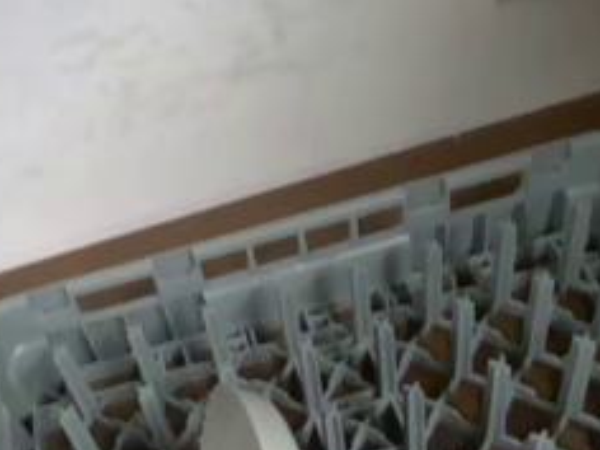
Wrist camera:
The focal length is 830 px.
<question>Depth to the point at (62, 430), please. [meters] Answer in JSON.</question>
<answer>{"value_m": 0.586}</answer>
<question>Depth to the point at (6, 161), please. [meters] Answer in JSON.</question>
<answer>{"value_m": 0.676}</answer>
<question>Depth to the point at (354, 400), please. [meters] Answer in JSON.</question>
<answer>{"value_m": 0.589}</answer>
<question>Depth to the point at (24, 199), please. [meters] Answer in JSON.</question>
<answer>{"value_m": 0.706}</answer>
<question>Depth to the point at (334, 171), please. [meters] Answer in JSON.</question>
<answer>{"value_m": 0.795}</answer>
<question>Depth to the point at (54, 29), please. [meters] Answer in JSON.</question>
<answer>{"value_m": 0.620}</answer>
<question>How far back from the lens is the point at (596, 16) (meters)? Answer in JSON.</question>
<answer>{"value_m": 0.777}</answer>
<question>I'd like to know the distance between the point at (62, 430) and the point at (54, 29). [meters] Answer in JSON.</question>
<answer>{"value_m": 0.303}</answer>
